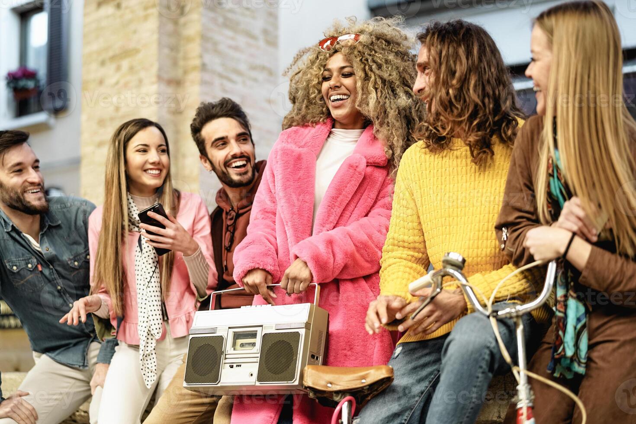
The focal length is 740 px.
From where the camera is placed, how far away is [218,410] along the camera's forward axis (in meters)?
3.06

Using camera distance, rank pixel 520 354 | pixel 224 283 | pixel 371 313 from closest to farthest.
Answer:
1. pixel 520 354
2. pixel 371 313
3. pixel 224 283

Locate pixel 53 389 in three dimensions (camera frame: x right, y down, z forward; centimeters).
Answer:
(-138, 93, 388)

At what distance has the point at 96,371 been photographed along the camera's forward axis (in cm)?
376

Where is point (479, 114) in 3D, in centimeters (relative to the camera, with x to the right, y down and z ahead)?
(59, -36, 272)

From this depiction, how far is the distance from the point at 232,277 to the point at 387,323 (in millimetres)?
1141

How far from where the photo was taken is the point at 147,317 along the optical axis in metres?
3.54

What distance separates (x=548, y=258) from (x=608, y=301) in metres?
0.22

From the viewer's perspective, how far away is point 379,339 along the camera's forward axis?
2924 mm

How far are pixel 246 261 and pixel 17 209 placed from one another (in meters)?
1.74

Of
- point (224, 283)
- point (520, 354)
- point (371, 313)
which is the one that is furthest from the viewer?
point (224, 283)

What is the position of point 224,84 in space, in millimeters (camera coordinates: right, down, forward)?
(-944, -1294, 7527)

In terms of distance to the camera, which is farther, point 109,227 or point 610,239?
point 109,227

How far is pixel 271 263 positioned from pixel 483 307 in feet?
3.35

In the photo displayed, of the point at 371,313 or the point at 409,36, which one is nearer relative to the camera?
the point at 371,313

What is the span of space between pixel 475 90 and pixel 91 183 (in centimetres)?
558

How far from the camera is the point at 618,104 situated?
88.8 inches

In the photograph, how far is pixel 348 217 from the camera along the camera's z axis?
3.15 m

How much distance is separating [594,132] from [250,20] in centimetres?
622

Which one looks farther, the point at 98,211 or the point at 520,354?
the point at 98,211

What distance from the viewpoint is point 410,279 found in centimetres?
267

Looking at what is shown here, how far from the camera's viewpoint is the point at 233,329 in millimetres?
2896

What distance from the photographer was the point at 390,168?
3.22 m
